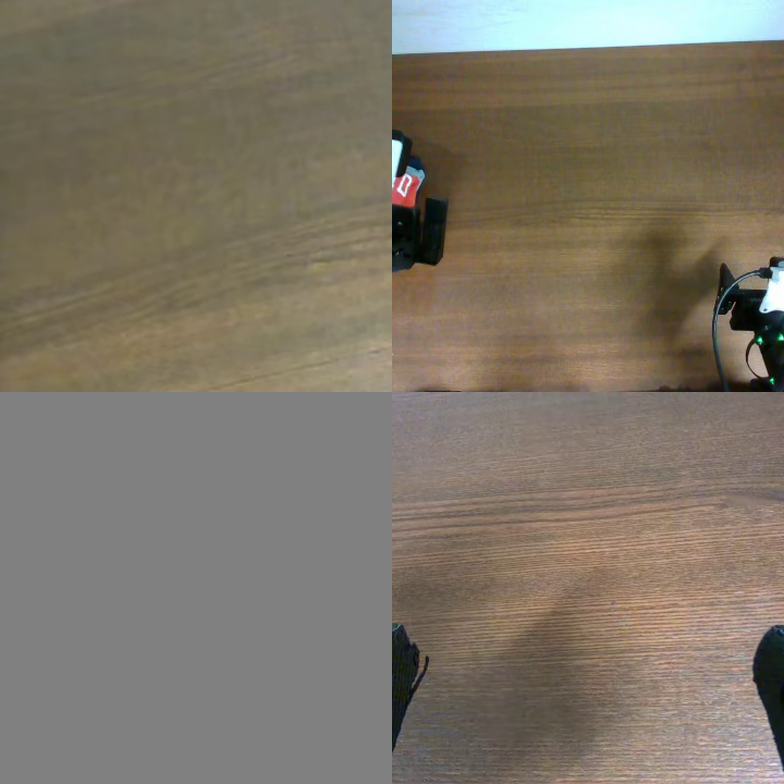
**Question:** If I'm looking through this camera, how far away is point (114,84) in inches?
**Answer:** Roughly 21.9 inches.

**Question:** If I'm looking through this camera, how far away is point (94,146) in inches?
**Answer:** Roughly 21.0 inches.

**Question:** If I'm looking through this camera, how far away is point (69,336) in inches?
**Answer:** Roughly 18.6 inches.

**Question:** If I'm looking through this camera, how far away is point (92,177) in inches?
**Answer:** Roughly 20.6 inches.

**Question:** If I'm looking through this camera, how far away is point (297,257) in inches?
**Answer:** Roughly 20.2 inches.

